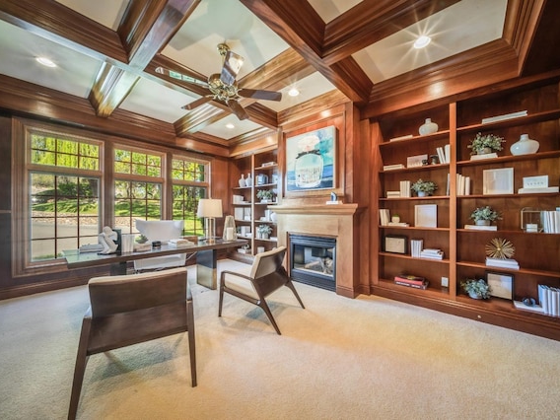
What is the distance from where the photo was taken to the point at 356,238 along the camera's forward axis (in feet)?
10.2

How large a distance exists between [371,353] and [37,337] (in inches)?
119

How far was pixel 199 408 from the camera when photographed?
4.51 ft

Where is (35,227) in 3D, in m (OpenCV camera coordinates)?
(-3.60, 0.25, 3.45)

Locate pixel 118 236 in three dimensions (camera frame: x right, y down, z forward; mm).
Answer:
(-1873, 306, 2700)

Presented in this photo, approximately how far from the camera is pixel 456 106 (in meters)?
2.67

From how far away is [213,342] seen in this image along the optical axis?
2.03m

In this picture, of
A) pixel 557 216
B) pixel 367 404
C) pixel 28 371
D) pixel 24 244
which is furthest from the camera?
pixel 24 244

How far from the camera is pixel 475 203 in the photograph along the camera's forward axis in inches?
105

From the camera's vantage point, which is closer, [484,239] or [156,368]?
[156,368]

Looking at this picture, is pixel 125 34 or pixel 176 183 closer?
pixel 125 34

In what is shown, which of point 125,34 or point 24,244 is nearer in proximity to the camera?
point 125,34

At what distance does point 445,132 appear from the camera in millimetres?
2601

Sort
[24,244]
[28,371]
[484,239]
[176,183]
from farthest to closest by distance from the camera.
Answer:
[176,183] → [24,244] → [484,239] → [28,371]

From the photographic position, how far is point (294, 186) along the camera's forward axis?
12.4 feet

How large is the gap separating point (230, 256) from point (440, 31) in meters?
5.24

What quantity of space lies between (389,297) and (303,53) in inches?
121

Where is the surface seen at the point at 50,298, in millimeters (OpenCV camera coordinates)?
(-3072, 1188, 3143)

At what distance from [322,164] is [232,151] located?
2.78 m

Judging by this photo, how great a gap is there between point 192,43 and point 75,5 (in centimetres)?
87

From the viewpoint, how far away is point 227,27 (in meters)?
2.02

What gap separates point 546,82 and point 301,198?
3.01 m

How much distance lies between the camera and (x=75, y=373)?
52.8 inches
